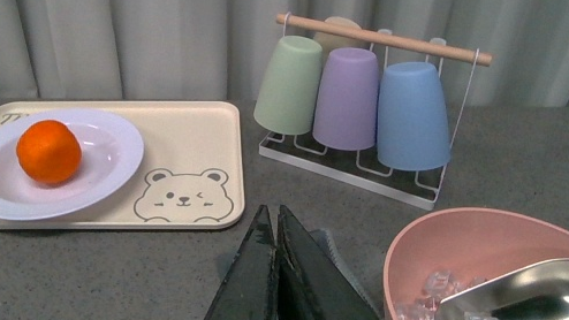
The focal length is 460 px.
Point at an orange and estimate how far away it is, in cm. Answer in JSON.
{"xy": [50, 152], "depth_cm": 54.1}
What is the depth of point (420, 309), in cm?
37.0
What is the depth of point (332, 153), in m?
0.627
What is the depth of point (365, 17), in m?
0.717
